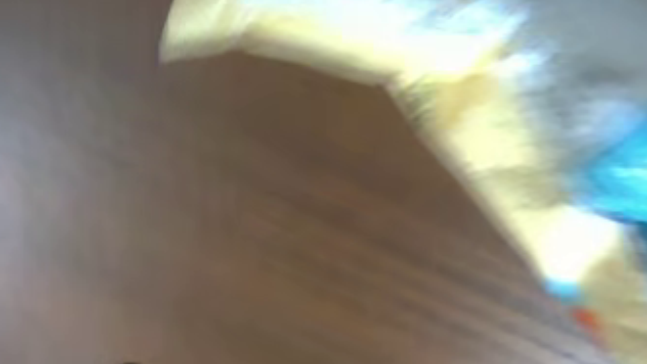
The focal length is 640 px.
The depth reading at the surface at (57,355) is 311mm.
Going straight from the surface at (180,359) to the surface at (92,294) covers 49mm.
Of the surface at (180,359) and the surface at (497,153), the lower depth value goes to the surface at (497,153).
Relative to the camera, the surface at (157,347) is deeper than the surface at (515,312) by 53mm.
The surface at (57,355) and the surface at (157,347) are 55mm apart.
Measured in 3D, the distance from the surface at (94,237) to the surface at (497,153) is 175mm.
